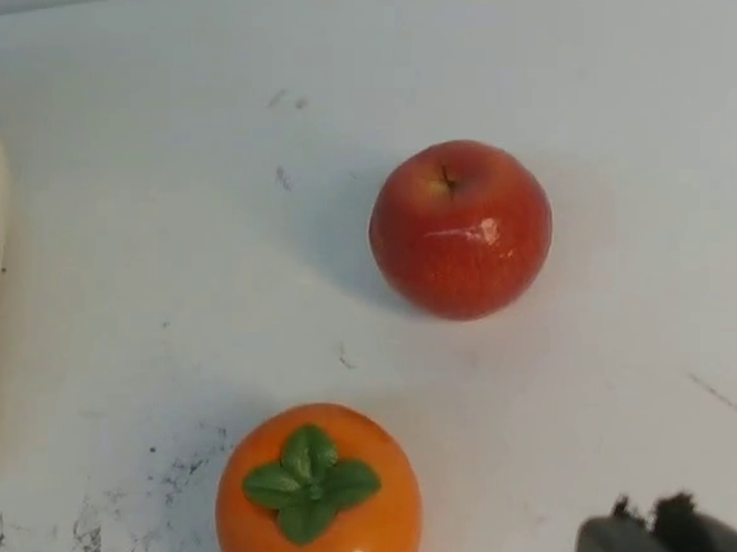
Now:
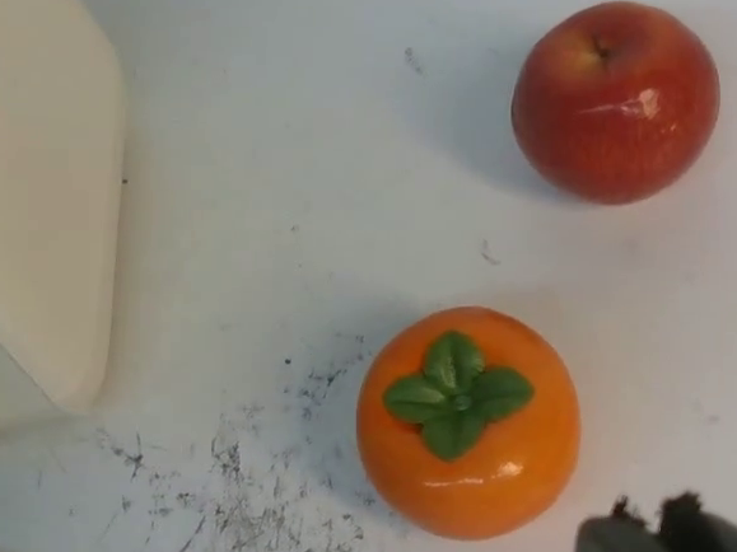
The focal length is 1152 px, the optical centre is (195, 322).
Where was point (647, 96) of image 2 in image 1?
[488, 224]
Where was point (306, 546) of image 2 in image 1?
out of view
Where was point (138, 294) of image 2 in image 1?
[9, 378]
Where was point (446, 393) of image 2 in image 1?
[301, 482]
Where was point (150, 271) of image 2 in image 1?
[23, 357]
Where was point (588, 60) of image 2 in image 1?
[437, 189]
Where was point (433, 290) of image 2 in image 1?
[292, 389]
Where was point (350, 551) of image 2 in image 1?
out of view
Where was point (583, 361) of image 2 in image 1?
[426, 461]
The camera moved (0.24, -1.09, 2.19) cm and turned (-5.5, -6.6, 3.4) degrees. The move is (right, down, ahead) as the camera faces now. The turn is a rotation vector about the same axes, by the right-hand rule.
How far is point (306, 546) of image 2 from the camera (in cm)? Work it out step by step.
In image 1: out of view, so can't triangulate
Depth by eye ≈ 48.2 cm
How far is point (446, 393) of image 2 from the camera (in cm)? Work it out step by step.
In image 1: (301, 482)
Lens distortion: small
Corrected for the turn = (301, 482) rotated by (5.5, 6.6, -3.4) degrees = (442, 362)
Shift in y = 362 - 393 = -31 px
Pixels from centre = 362 - 322 = 40 px
Depth = (focal length · move down - pixels from centre · move ahead) / shift = (1152 · (-1.09) - 40 · 2.19) / (-31) = (-1255.68 - 87.6) / (-31) = -1343.28 / (-31) = 43.3 cm
